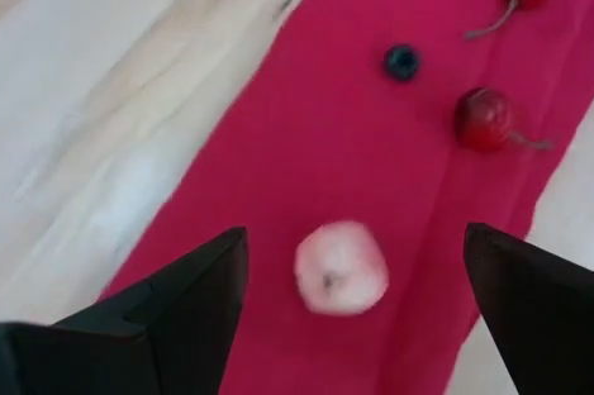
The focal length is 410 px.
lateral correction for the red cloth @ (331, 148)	0.5 cm left
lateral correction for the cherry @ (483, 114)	5.5 cm right
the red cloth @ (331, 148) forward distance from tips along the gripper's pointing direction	5.9 cm
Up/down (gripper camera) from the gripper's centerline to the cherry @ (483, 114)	up
